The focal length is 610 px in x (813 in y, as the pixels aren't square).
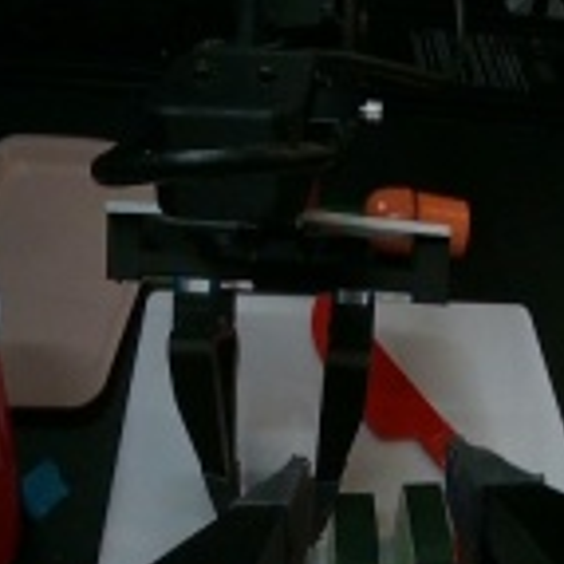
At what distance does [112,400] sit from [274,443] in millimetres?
97

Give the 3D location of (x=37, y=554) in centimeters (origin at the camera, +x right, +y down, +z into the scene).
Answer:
(-11.9, 10.0, 30.0)

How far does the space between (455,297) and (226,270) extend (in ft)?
0.698

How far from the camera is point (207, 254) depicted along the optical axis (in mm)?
259

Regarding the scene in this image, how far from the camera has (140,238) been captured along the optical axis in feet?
0.848

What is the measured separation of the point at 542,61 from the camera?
2.196ft

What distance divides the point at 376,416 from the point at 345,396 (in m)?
0.086

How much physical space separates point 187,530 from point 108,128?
1.037 ft

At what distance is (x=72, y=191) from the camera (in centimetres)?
48.7

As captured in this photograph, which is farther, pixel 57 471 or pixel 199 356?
pixel 57 471

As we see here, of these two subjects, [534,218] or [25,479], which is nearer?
[25,479]

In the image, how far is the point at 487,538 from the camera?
0.109 m

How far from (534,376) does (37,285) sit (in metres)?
0.326

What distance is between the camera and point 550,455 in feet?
1.093

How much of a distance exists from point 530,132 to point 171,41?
13.49 inches

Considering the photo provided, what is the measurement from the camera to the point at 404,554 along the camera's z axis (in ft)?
0.901

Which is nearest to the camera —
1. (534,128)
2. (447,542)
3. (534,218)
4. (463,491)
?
(463,491)

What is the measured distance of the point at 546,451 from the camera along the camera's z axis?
1.100ft

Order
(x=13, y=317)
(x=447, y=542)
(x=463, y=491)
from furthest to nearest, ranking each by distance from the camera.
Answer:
1. (x=13, y=317)
2. (x=447, y=542)
3. (x=463, y=491)

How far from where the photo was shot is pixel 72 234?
0.454 meters

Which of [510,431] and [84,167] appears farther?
[84,167]

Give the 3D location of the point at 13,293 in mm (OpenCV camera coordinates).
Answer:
(-171, 7, 414)

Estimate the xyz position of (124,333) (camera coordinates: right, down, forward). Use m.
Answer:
(-0.098, 0.025, 0.395)
